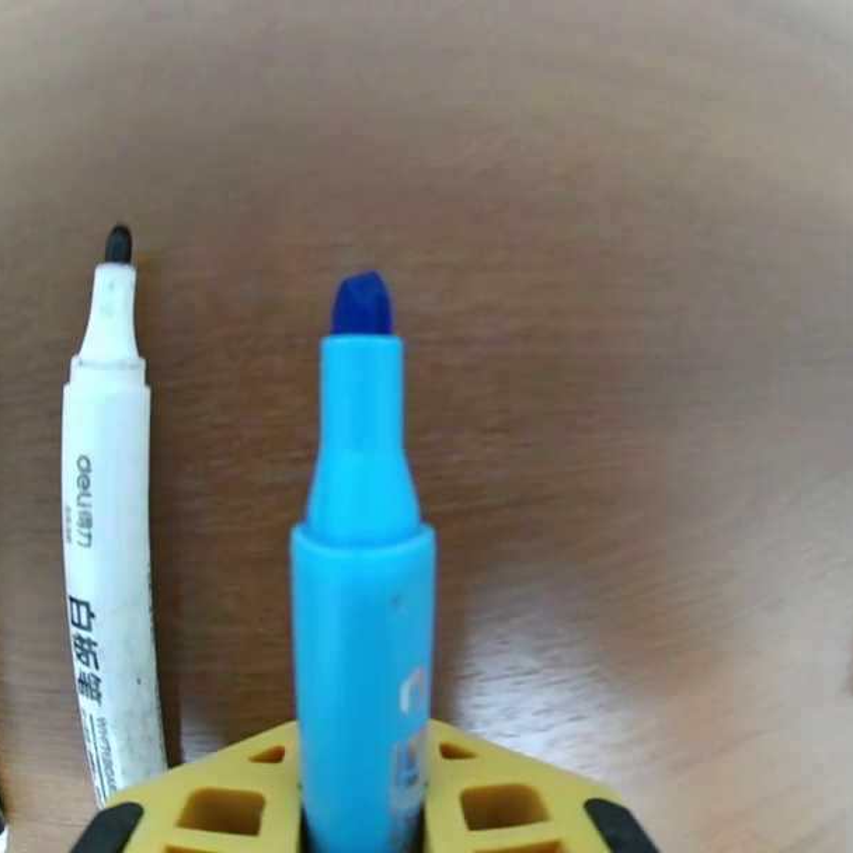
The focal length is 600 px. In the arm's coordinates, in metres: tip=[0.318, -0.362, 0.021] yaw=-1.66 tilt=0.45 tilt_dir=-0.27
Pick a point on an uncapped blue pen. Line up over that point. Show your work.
Uncapped blue pen: at (358, 561)
Spot straight below the gripper: (375, 703)
Error right in the image ≈ -0.007 m
Error up in the image ≈ 0.038 m
Image right, in the arm's axes = (cos(yaw), sin(yaw)) = (cos(-1.66), sin(-1.66)) = (-0.089, -0.996)
Image up, in the arm's axes = (-sin(yaw), cos(yaw)) = (0.996, -0.089)
Move = error right × image right + error up × image up = -0.007 × (-0.089, -0.996) + 0.038 × (0.996, -0.089) = (0.038, 0.004) m
Target = tip + move = (0.318, -0.362) + (0.038, 0.004) = (0.356, -0.358) m
Length of the move = √(0.038² + 0.004²) = 0.038 m
Lined up before the move (within 0.02 m)? 0.038 ≥ 0.02, so no
